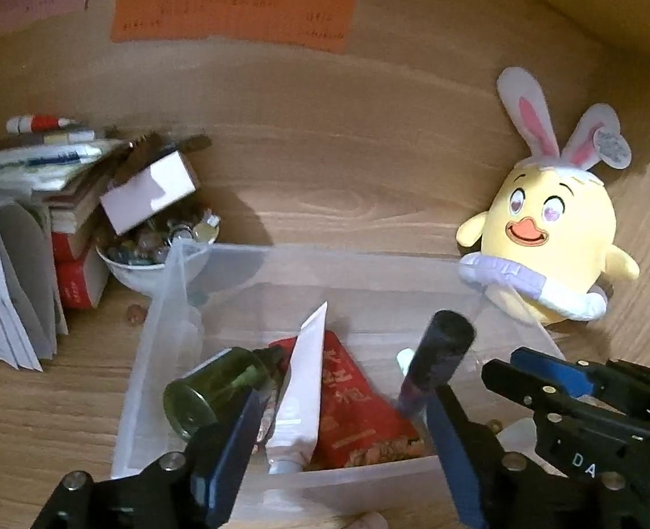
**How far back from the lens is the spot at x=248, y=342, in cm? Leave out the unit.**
26.2

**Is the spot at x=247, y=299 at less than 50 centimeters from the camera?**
Yes.

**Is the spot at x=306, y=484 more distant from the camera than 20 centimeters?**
No.

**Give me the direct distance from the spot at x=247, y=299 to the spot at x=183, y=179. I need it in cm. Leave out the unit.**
10.3

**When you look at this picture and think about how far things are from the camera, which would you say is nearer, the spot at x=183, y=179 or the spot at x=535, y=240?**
spot at x=183, y=179

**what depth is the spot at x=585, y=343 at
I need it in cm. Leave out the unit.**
33.7

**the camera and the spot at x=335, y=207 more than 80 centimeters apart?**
No.

